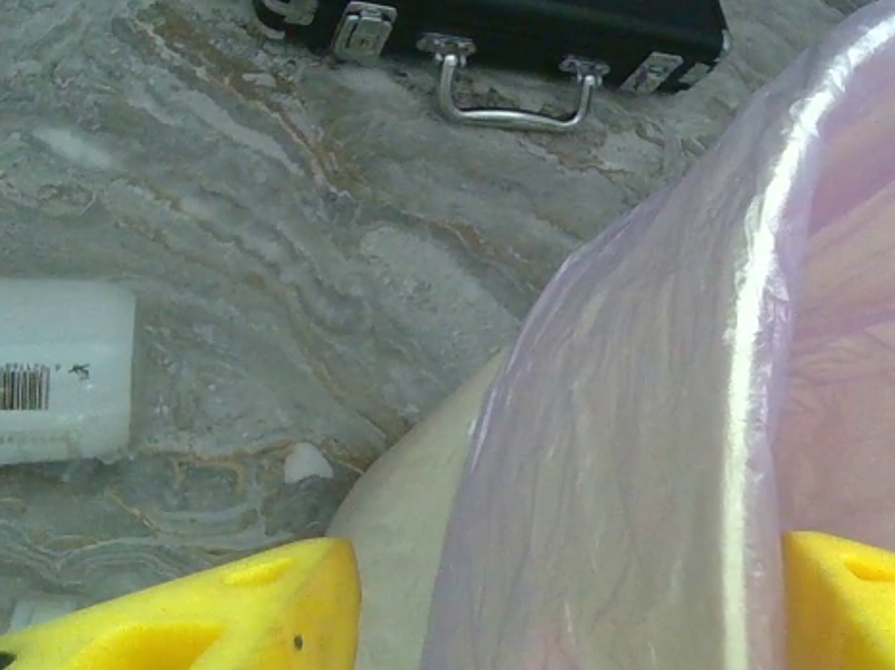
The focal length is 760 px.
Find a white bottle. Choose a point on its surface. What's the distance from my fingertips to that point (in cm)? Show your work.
Where the fingertips would meet: pixel (562, 577), depth ≈ 9.3 cm
White bottle: pixel (31, 359), depth ≈ 25.0 cm
Forward = object depth - fingertip depth = 25.0 - 9.3 = 15.7 cm
Right of the fingertips ≈ -17.6 cm
Down from the fingertips ≈ -1.3 cm
Total distance = sqrt(forward^2 + right^2 + down^2) = sqrt(15.7^2 + (-17.6)^2 + (-1.3)^2) = 23.6 cm
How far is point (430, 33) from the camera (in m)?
0.420
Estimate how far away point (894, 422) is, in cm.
24.4
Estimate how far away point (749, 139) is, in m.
0.109
